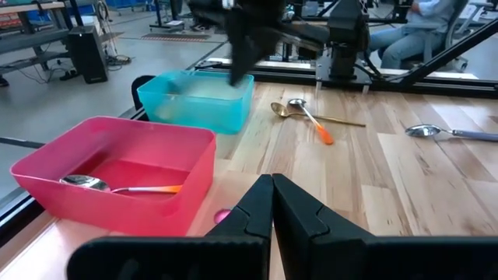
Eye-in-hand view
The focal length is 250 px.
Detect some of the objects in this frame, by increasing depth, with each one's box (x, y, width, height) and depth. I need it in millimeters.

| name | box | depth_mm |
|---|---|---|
| spoon with gray handle | [59, 174, 122, 20] | 292 |
| spoon with orange handle | [110, 185, 72, 9] | 313 |
| pink plastic bin | [11, 117, 205, 119] | 359 |
| teal plastic bin | [138, 71, 116, 64] | 406 |
| spoon with orange handle | [289, 99, 45, 46] | 415 |
| spoon with gray handle | [405, 124, 93, 18] | 427 |
| gold spoon | [271, 102, 95, 25] | 492 |
| black computer tower | [68, 26, 40, 58] | 2881 |

